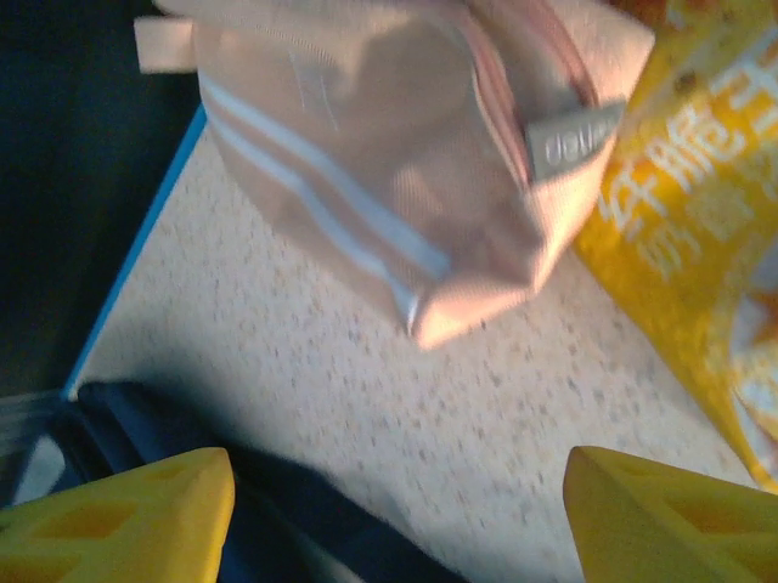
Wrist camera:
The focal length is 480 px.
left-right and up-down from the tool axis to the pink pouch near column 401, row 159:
0.001 meters right, then 0.046 meters up
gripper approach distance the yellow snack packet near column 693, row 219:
0.046 meters
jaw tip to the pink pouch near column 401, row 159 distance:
0.089 meters
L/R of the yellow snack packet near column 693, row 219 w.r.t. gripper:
Right
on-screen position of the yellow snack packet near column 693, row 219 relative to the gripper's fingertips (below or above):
Above
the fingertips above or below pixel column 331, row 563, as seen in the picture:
Above
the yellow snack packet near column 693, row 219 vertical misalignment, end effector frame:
0.038 meters up
